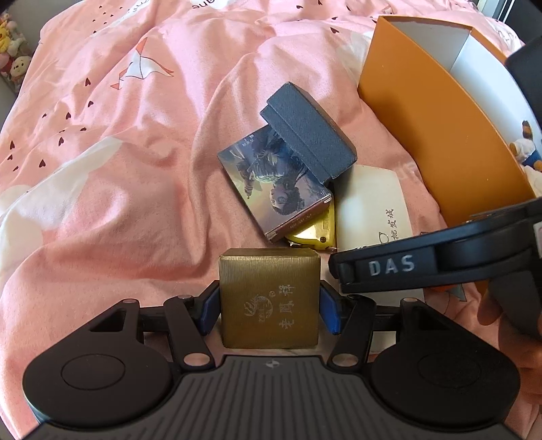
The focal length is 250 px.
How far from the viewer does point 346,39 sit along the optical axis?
10.39 inches

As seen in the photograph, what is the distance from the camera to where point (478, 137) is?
14.6cm

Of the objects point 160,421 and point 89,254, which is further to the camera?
point 89,254

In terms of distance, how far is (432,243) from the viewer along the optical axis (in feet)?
0.239

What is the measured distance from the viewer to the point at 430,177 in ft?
0.739

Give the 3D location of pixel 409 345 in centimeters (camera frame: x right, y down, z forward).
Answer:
(3.9, 3.4, 6.3)

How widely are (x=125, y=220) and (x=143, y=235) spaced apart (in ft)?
0.055

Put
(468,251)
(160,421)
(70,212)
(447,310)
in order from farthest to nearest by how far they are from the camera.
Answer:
(447,310), (70,212), (468,251), (160,421)

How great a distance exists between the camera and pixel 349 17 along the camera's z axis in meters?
0.317

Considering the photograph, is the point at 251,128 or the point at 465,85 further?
the point at 465,85

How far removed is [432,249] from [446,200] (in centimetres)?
18.4

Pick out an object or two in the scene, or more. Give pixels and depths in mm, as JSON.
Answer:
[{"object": "small gold box", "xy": [269, 298], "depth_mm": 126}]

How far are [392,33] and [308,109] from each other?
12.9 centimetres

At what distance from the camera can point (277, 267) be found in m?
0.128

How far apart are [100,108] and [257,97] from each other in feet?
0.698

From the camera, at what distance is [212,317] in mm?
111

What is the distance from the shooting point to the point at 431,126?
0.192 metres

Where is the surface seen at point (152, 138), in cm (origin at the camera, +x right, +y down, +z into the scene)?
(-11.8, -8.7, 22.3)
